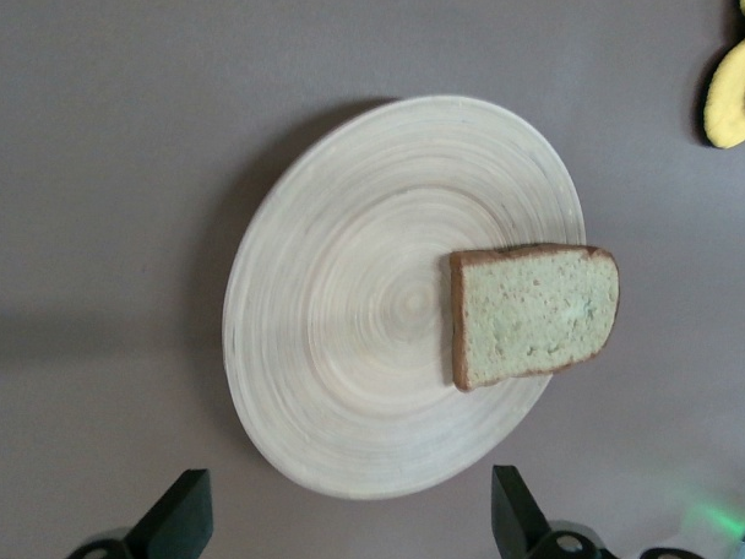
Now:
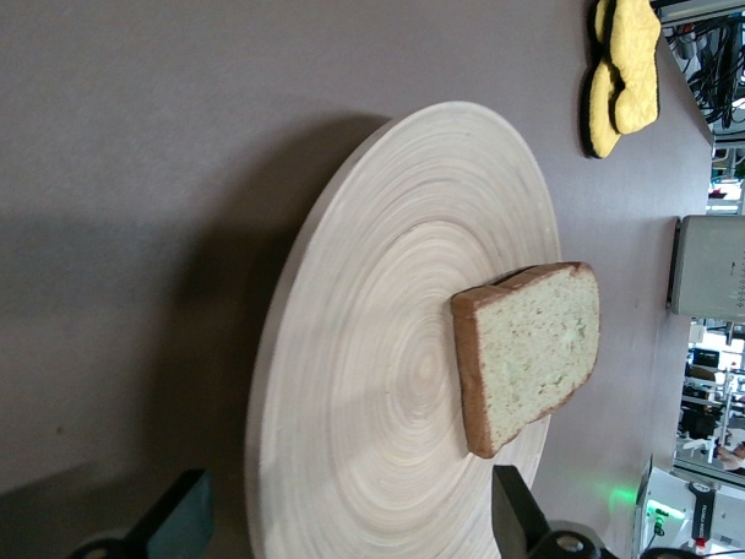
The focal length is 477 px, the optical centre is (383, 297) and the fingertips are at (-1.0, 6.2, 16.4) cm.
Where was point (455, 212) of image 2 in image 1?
[458, 184]
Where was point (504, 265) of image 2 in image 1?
[519, 236]
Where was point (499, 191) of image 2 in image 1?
[511, 171]
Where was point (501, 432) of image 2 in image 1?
[480, 374]
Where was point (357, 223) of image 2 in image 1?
[336, 181]
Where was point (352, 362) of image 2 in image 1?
[334, 279]
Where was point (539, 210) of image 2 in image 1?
[561, 193]
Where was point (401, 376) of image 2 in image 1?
[386, 303]
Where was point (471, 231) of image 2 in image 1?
[479, 201]
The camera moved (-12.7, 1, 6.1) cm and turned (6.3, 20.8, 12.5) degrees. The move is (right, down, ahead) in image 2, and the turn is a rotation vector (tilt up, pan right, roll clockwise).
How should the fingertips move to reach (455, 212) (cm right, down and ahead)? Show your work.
Match in image 1: (458, 184)
Lens distortion: small
Corrected for the turn = (458, 184) rotated by (-6.3, -20.8, -12.5) degrees = (264, 242)
Parallax in x = 264 - 455 = -191 px
Pixels from centre = 264 - 383 = -119 px
Depth = (focal length · move right - pixels from centre · move ahead) / parallax = (477 · (-12.7) - (-119) · 6.1) / (-191) = (-6057.9 - (-725.9)) / (-191) = -5332 / (-191) = 27.9 cm
Right of the camera = (x - centre x) · depth / focal length = (455 - 383) · 27.9 / 477 = 4.2 cm
Down from the camera = (y - centre y) · depth / focal length = (212 - 297) · 27.9 / 477 = -5.0 cm
From the fingertips = (right, down, depth) - fingertips = (4.2, -5.0, 27.9) - (-1.0, 6.2, 16.4) = (5.2, -11.2, 11.5) cm
Would closing now pinch that exact spot? no
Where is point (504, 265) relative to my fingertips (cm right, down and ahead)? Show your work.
Match in image 1: (519, 236)
Lens distortion: small
Corrected for the turn = (519, 236) rotated by (-6.3, -20.8, -12.5) degrees = (333, 282)
Parallax in x = 333 - 504 = -171 px
Pixels from centre = 333 - 383 = -50 px
Depth = (focal length · move right - pixels from centre · move ahead) / parallax = (477 · (-12.7) - (-50) · 6.1) / (-171) = (-6057.9 - (-305)) / (-171) = -5752.9 / (-171) = 33.6 cm
Right of the camera = (x - centre x) · depth / focal length = (504 - 383) · 33.6 / 477 = 8.5 cm
Down from the camera = (y - centre y) · depth / focal length = (265 - 297) · 33.6 / 477 = -2.3 cm
From the fingertips = (right, down, depth) - fingertips = (8.5, -2.3, 33.6) - (-1.0, 6.2, 16.4) = (9.5, -8.5, 17.2) cm
Would closing now pinch that exact spot? no
